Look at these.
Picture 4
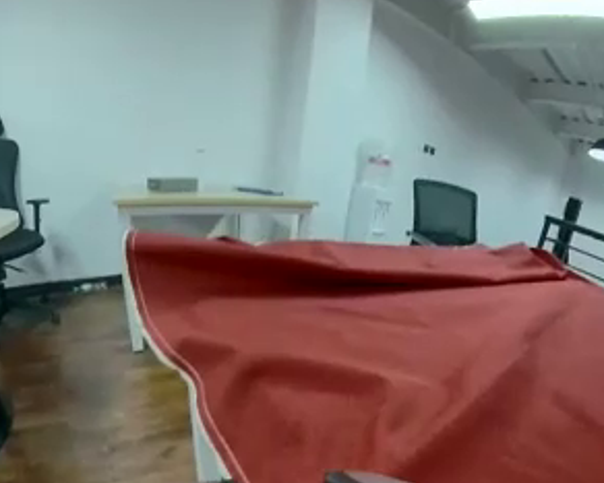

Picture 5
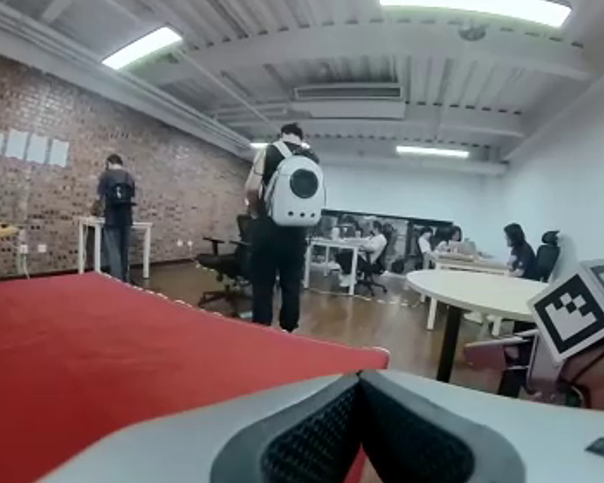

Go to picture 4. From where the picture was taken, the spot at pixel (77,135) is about 1.77 m away.
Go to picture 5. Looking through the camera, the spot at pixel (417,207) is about 4.68 m away.
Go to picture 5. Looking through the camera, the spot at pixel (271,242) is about 1.74 m away.
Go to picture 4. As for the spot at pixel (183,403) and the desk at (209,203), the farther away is the desk at (209,203).
